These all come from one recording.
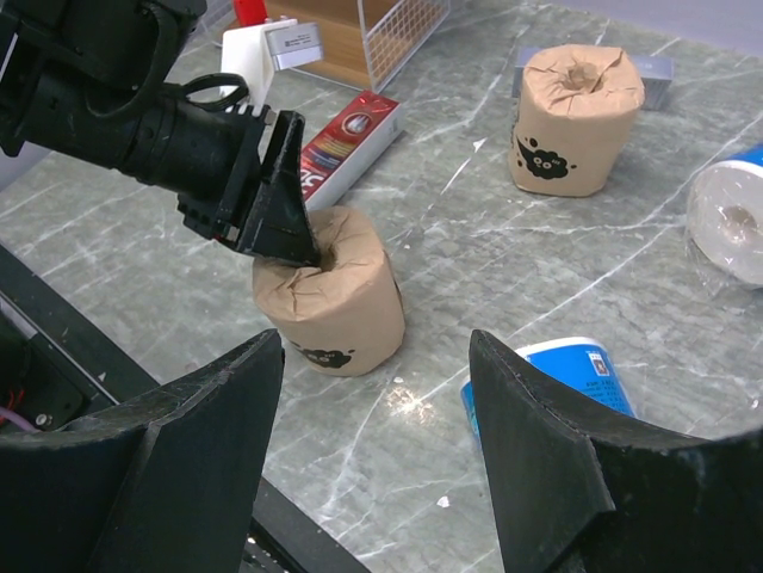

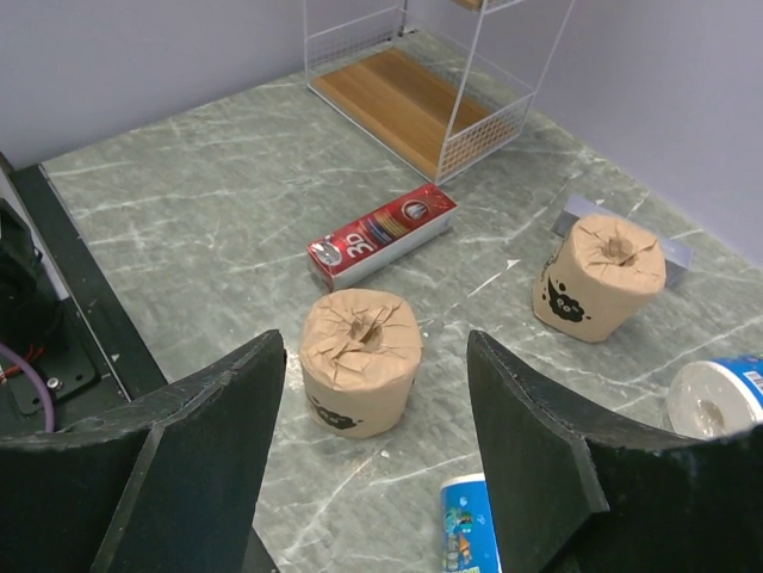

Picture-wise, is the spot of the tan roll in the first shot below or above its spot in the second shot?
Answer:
above
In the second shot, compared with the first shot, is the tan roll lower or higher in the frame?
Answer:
lower
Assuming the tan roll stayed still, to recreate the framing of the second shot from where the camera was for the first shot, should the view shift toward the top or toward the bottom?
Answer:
toward the top
